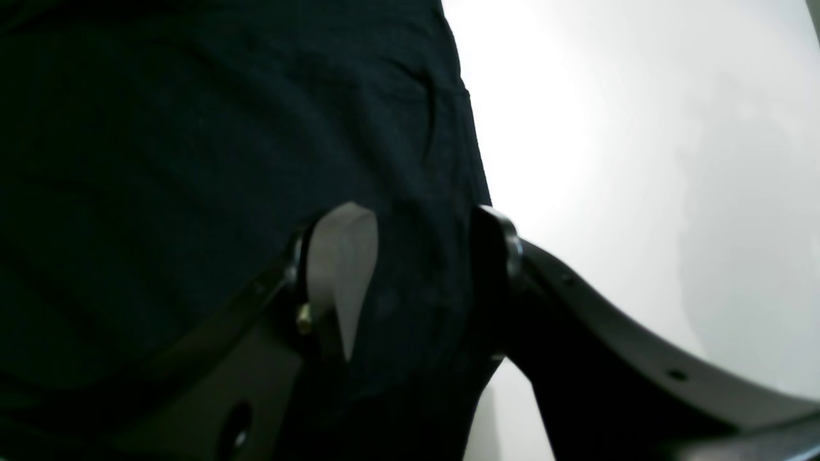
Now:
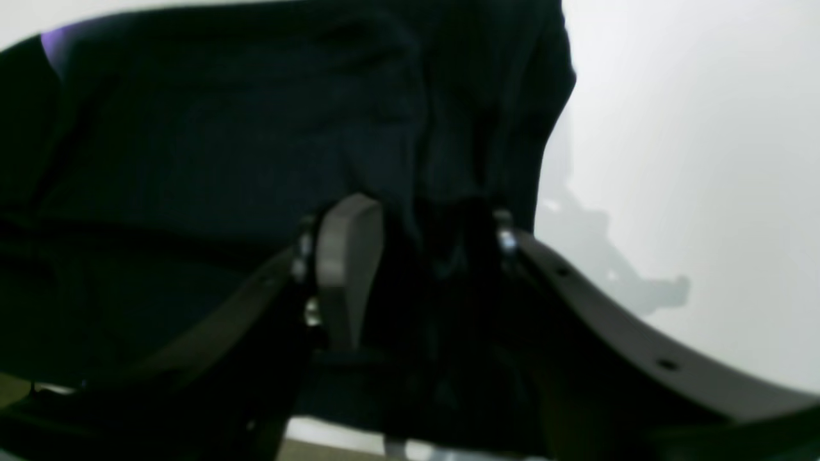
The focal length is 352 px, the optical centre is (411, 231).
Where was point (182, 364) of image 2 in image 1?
on the gripper
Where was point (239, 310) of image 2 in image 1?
on the gripper
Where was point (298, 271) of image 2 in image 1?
on the gripper
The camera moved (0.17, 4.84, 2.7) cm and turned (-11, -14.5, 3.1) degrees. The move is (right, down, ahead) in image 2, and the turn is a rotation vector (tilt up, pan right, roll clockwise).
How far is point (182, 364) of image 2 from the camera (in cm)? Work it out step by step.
In image 1: it moves with the camera, so can't triangulate
Depth by eye ≈ 5.8 cm
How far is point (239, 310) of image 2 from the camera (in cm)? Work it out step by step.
In image 1: it moves with the camera, so can't triangulate
Depth by eye ≈ 7.2 cm
